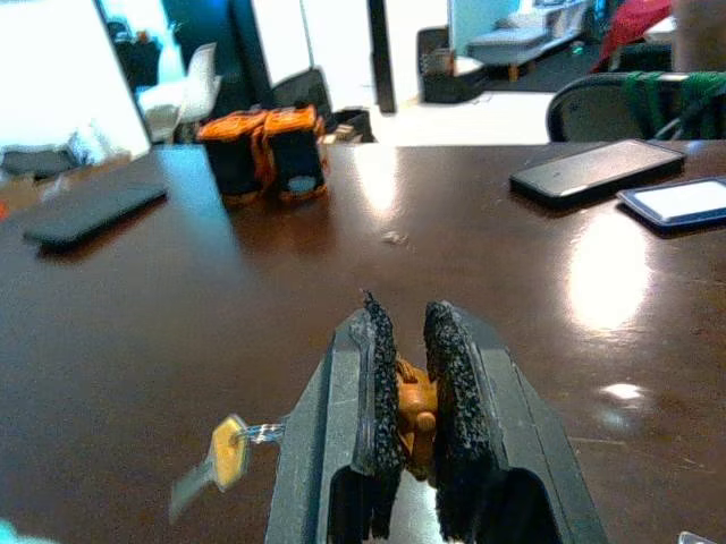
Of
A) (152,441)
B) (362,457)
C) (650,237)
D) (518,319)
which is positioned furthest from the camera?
(650,237)

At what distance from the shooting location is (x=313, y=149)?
52.3cm

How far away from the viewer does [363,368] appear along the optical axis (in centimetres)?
8.3

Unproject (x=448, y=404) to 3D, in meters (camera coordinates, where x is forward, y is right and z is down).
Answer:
(0.082, 0.015, 0.024)

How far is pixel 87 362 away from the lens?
33.0 cm

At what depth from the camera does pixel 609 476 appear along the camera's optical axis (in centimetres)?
20.3

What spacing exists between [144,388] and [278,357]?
0.284 feet

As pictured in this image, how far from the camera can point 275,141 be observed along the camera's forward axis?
20.30 inches

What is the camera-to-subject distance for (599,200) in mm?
433

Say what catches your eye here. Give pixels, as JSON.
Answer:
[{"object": "keys", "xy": [229, 453]}]

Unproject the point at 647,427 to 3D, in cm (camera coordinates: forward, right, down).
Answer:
(22.1, 13.6, 7.5)

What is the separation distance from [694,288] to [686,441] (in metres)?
0.13

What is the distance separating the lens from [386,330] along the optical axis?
0.09 meters

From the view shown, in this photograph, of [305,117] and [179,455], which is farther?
[305,117]

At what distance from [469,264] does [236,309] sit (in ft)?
0.61

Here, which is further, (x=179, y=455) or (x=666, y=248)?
(x=666, y=248)

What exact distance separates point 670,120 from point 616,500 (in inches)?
26.84

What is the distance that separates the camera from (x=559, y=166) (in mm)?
483
